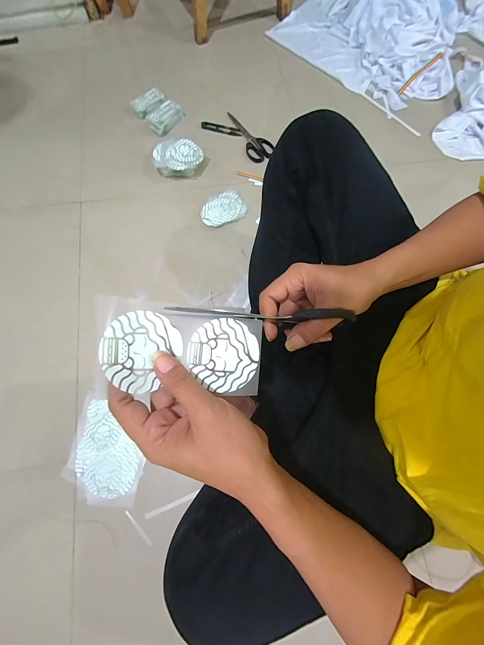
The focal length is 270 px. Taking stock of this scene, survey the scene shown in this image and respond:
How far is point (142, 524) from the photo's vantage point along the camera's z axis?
474mm

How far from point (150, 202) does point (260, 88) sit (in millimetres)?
544

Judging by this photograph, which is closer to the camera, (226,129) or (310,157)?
(310,157)

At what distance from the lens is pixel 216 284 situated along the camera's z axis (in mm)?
606

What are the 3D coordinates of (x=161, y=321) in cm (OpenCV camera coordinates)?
(-7.1, -0.1, 23.5)

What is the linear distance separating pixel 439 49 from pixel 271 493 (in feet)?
4.196

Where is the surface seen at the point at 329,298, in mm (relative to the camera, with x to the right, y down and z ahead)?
(92, -25, 277)

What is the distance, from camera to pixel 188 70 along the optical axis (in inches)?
33.47

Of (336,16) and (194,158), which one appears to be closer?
(194,158)

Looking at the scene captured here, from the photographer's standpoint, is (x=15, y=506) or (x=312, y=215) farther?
(x=15, y=506)

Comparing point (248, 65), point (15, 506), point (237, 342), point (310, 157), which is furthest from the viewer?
point (248, 65)

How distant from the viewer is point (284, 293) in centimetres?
29.8

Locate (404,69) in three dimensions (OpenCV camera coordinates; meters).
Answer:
(0.480, -0.746, 0.783)

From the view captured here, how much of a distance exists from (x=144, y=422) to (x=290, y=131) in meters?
0.427

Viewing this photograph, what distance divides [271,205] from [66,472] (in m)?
0.591

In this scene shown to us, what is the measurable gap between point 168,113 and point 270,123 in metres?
0.348

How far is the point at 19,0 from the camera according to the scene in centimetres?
78.8

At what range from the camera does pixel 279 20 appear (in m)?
0.842

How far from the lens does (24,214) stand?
2.078 ft

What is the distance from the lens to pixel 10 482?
496 millimetres

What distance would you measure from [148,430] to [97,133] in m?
0.857

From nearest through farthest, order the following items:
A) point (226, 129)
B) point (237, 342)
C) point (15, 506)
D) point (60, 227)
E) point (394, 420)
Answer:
point (237, 342)
point (394, 420)
point (15, 506)
point (60, 227)
point (226, 129)

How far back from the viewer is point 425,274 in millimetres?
325
